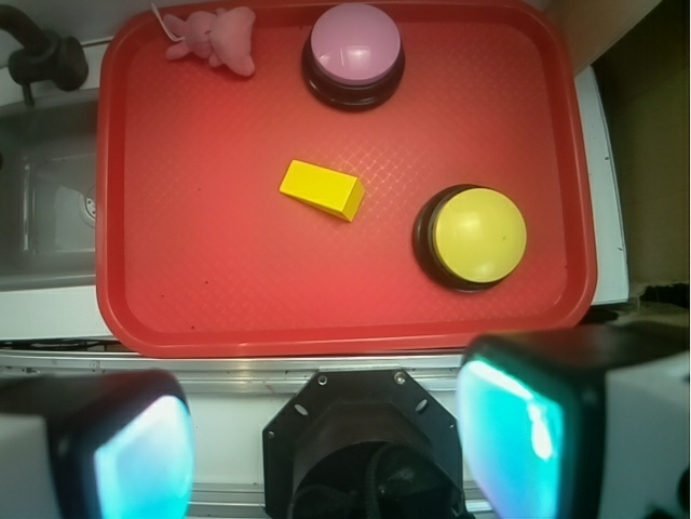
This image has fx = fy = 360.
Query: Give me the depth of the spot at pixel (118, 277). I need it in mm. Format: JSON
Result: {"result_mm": 303}
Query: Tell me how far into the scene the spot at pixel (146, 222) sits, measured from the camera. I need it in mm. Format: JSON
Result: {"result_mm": 309}
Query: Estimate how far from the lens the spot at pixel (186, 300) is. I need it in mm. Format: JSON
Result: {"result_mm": 306}
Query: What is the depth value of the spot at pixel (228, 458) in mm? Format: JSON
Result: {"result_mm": 306}
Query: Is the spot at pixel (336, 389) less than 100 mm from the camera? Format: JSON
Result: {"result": false}
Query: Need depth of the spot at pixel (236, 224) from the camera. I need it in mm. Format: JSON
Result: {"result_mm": 308}
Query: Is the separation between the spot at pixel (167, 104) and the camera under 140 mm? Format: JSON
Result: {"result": false}
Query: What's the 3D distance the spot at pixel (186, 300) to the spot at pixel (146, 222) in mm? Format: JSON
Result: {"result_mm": 78}
